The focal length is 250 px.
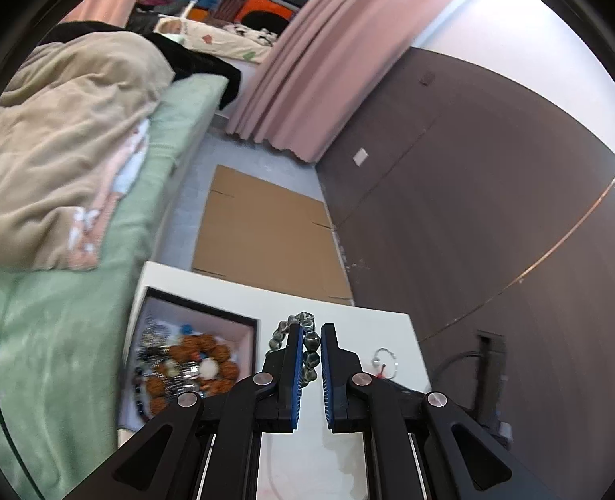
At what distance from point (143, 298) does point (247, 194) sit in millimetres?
1067

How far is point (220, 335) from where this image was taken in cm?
22.0

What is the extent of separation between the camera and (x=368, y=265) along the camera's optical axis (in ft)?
3.486

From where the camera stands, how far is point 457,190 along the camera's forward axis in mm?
751

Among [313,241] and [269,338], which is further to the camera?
[313,241]

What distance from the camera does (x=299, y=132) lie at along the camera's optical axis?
150.5cm

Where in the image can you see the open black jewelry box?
(244, 320)

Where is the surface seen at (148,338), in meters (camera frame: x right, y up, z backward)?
(-0.150, -0.080, -0.184)

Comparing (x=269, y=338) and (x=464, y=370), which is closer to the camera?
(x=269, y=338)

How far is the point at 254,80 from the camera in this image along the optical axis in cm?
113.6

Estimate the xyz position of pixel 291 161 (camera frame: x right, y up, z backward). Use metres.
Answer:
(-0.114, 0.631, -1.673)

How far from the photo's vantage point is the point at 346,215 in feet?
4.259

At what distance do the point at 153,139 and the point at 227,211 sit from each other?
63.9 cm

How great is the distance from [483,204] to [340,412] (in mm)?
842

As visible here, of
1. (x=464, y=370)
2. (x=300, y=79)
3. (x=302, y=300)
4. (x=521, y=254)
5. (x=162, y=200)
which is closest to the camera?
(x=302, y=300)

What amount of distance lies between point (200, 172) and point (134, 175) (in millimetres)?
872

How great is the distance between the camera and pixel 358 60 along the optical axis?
113.0cm

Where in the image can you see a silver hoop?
(384, 359)

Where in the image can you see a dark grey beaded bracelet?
[310,351]

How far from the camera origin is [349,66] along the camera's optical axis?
1161 mm
